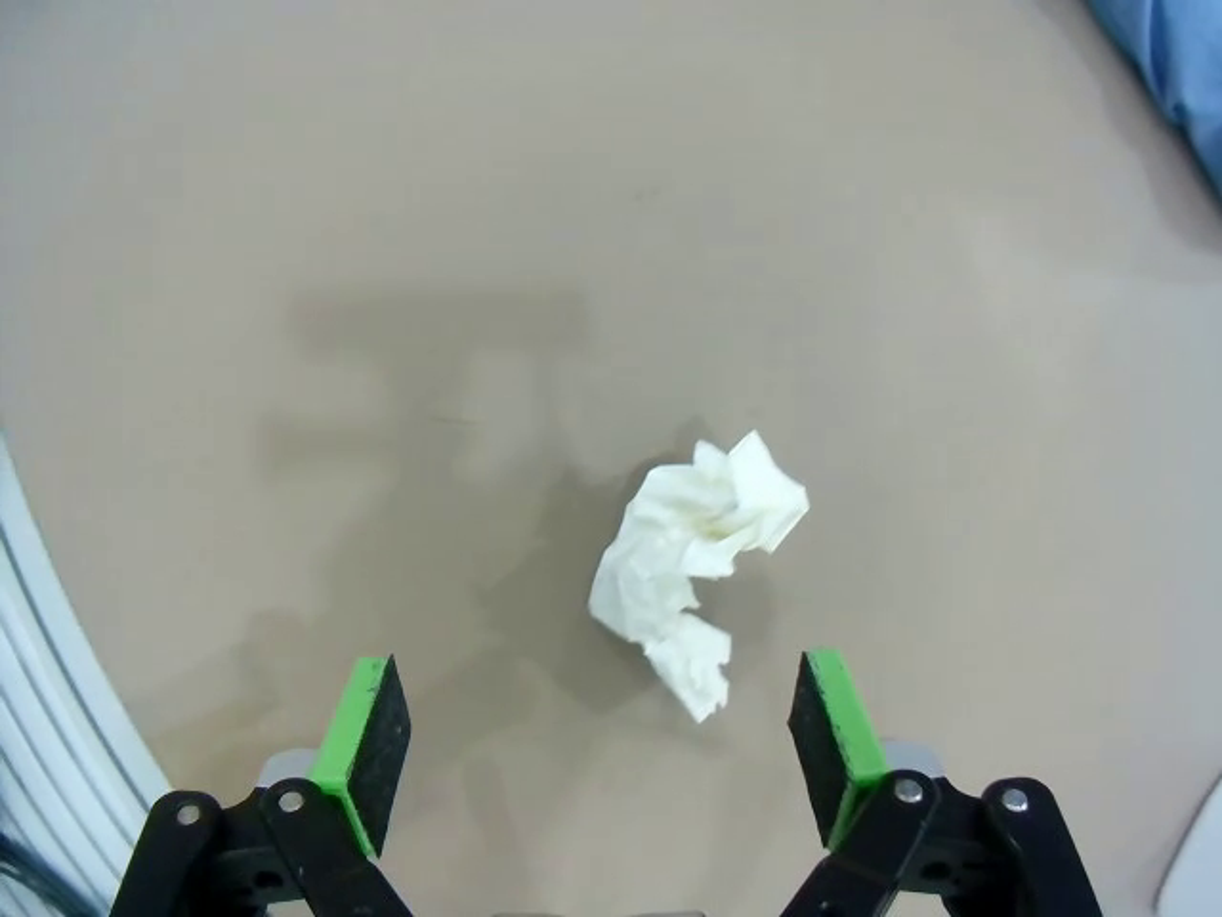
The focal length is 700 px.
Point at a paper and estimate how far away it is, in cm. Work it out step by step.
Position in the image: (715, 507)
Opposite edges: (650, 661), (745, 436)
Apparent size = √((745 - 650)² + (661 - 436)²) = 244 px
Physical size ≈ 6.1 cm
Distance = focal length · physical size / apparent size = 700 · 6.1 / 244 = 17.5 cm
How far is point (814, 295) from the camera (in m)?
0.201
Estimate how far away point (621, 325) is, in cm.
19.0
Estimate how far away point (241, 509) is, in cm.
17.3
